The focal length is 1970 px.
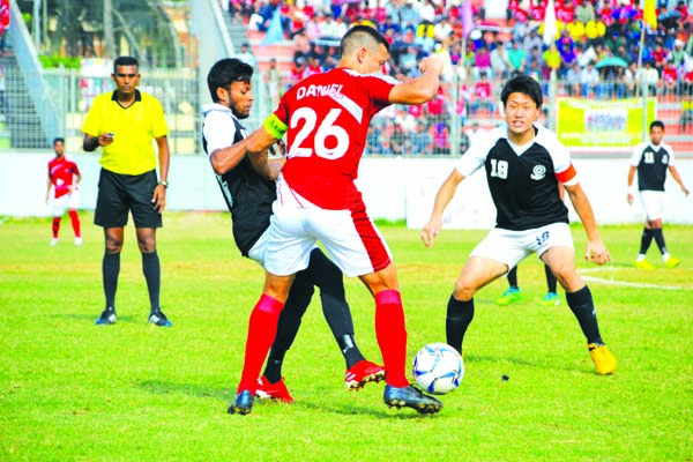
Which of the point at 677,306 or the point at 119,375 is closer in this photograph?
the point at 119,375

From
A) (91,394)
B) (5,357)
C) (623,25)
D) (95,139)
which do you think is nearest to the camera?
(91,394)

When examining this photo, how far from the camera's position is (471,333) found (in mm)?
19185

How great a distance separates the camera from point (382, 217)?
47.5 m

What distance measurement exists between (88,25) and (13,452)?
4611 cm

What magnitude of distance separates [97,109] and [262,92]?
2880 cm

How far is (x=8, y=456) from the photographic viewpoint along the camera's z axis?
10511 millimetres

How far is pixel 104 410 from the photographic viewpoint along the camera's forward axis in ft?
41.6

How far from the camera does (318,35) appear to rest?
5492 centimetres

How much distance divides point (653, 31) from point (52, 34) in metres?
17.2

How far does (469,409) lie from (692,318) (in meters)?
8.52

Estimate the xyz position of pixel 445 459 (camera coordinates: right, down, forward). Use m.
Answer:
(0.52, 1.21, 10.43)

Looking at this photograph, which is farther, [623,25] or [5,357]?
[623,25]

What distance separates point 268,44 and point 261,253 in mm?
42826

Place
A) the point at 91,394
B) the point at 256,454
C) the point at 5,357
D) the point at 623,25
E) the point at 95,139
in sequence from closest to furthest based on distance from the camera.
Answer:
1. the point at 256,454
2. the point at 91,394
3. the point at 5,357
4. the point at 95,139
5. the point at 623,25

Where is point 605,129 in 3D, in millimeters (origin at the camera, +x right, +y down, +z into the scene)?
(6229, -2428, 47338)

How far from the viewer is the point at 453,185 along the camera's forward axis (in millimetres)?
15084

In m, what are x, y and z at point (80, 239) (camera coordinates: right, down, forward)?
(-5.10, 0.17, 37.78)

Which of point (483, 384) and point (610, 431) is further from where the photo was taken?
point (483, 384)

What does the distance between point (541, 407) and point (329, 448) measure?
8.51ft

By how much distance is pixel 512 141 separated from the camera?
15495 millimetres

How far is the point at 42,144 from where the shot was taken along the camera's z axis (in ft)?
160

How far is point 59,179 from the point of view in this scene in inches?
1516
